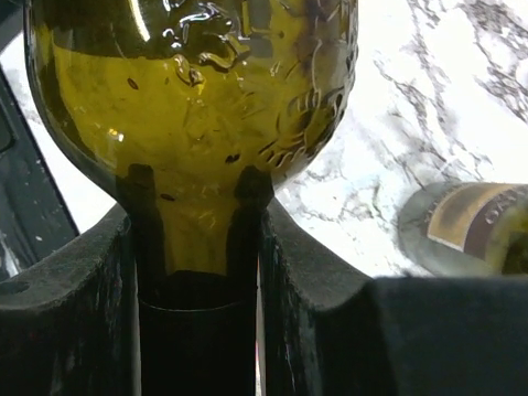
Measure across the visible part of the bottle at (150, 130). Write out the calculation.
Real size: about 6.7 cm
Edge pixels: (49, 130), (334, 130)
Size in the image = 334 - 49 = 285 px
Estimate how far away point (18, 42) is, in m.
0.442
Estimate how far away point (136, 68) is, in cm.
9.7
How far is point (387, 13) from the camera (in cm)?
40.6
